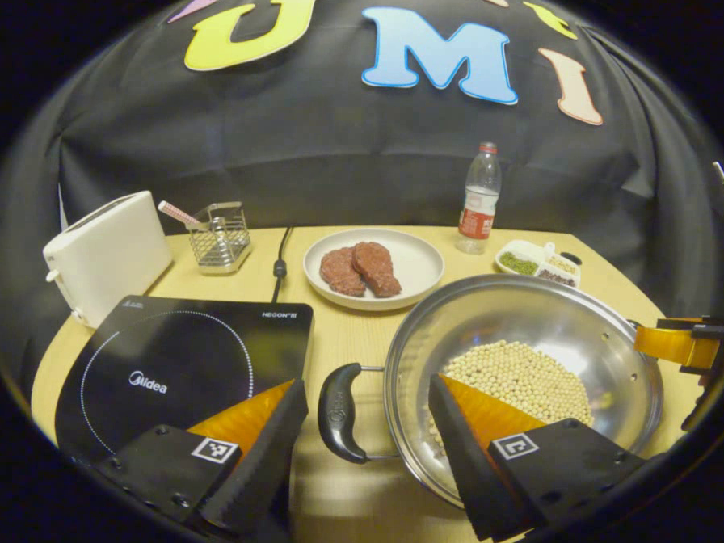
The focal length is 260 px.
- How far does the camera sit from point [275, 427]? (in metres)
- 0.090 metres
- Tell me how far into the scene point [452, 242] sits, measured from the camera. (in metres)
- 0.503 metres
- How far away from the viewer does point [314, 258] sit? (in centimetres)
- 41.6 centimetres
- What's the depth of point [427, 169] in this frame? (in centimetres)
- 50.9 centimetres
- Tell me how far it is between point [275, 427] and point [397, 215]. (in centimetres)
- 54.2 centimetres
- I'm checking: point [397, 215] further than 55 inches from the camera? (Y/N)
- N
